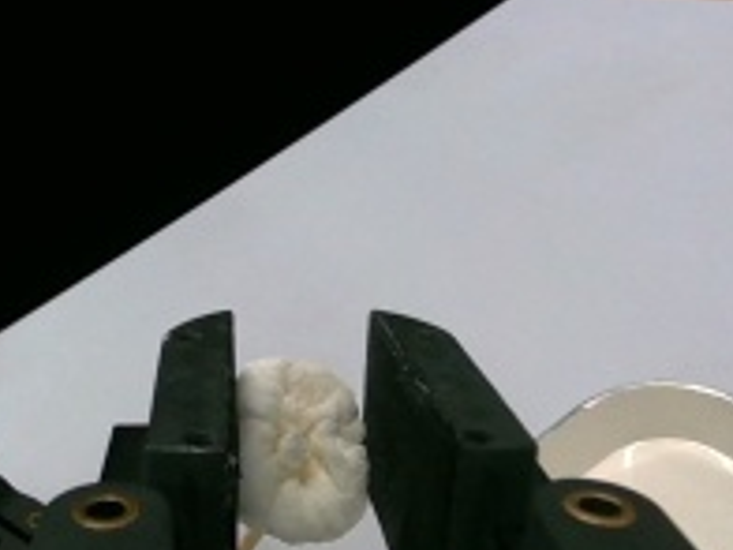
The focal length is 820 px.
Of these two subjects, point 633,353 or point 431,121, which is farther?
point 431,121

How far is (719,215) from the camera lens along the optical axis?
0.340 m

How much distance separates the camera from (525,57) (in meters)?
0.517

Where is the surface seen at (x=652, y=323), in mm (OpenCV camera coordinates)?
(99, 18, 306)

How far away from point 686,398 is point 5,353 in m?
0.378

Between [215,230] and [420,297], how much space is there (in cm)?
17.5

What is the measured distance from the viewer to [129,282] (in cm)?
48.1

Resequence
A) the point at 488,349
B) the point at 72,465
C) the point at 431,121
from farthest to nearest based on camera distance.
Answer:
the point at 431,121 > the point at 72,465 > the point at 488,349

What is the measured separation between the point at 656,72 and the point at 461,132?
0.099 m

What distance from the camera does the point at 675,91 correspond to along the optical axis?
423mm

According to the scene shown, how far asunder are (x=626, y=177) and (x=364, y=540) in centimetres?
20.5

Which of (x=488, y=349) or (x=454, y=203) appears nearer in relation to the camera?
(x=488, y=349)

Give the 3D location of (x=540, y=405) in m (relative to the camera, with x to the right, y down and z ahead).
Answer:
(0.059, 0.046, 0.292)

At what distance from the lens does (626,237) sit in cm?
34.8

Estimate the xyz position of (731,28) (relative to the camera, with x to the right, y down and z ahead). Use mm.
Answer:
(179, -123, 451)

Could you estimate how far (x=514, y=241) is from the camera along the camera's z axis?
37.4cm

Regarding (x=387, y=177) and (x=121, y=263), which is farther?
(x=121, y=263)

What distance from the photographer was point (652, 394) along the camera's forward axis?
0.257m

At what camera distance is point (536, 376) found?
305 mm

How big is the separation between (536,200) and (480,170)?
0.047 m

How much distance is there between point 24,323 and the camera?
489 mm

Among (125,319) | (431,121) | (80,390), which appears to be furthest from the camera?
(431,121)

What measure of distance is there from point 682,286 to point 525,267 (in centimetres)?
6.3
